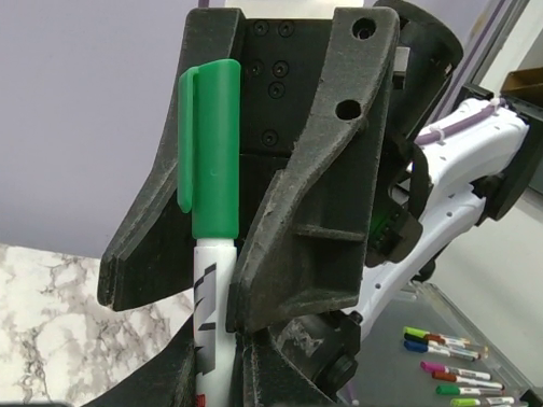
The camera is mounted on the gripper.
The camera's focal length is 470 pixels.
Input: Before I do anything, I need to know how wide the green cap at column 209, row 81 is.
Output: About 1.4cm
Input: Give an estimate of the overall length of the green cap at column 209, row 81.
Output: About 4.0cm
